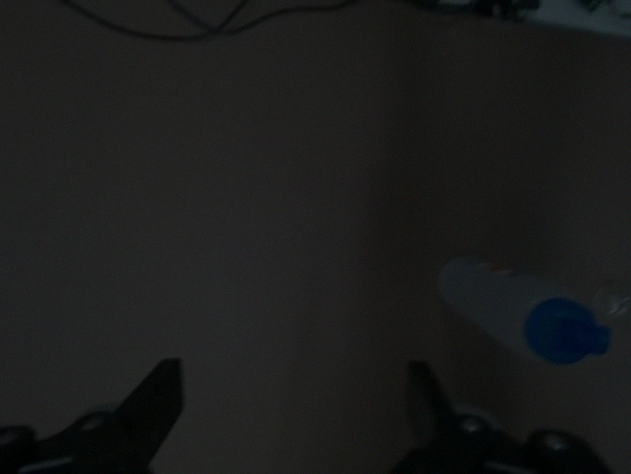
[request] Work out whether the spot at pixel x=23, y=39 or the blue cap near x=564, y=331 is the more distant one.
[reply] the spot at pixel x=23, y=39
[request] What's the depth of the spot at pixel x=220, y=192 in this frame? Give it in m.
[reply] 0.587 m
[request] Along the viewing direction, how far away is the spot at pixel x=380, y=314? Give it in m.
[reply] 0.606 m
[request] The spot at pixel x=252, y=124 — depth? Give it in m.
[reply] 0.578 m
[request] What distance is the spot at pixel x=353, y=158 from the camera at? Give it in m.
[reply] 0.584 m
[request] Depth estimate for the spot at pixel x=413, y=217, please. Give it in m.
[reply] 0.592 m
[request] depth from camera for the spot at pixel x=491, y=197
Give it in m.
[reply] 0.590 m
